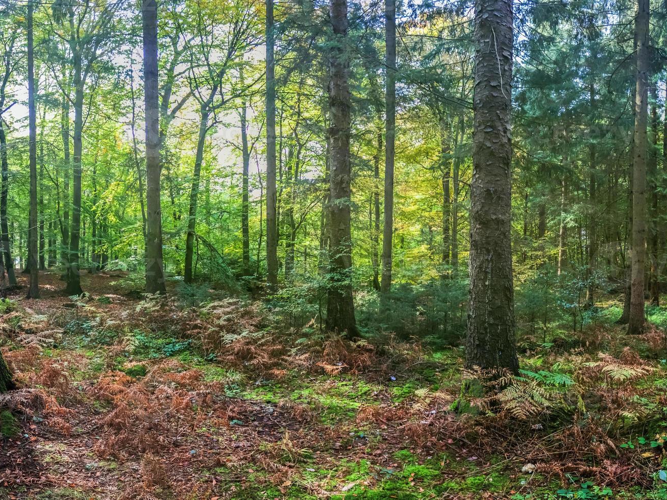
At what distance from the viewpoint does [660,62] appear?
10.9 m

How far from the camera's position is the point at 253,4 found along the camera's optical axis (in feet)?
58.1

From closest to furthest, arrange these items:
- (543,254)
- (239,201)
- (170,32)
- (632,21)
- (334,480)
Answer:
1. (334,480)
2. (632,21)
3. (543,254)
4. (170,32)
5. (239,201)

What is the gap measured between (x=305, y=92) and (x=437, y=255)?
23.0 ft

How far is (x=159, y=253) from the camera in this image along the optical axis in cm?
1374

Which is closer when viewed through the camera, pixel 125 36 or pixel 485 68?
pixel 485 68

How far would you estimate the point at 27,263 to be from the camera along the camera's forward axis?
928 inches

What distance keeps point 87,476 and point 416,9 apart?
33.6 feet

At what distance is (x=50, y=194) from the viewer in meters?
19.4

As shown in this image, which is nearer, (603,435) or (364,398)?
(603,435)

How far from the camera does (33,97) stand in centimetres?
1577

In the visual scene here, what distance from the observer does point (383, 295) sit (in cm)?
1066

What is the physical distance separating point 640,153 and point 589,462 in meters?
8.63

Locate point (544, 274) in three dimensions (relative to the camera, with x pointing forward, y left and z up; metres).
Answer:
(10.33, -4.40, -0.52)

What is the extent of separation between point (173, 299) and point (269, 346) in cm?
484

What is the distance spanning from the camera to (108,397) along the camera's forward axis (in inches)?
242

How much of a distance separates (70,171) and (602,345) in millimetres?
21058

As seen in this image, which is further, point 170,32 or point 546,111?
point 170,32

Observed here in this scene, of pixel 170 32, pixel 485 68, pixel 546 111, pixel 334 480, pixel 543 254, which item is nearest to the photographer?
pixel 334 480

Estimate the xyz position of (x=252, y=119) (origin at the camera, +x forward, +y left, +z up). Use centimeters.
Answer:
(2140, 356, 571)

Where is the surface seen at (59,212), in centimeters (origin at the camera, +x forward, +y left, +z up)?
(2620, 1473, 202)

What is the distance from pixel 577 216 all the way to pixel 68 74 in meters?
20.6

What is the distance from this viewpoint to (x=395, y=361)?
27.4 ft
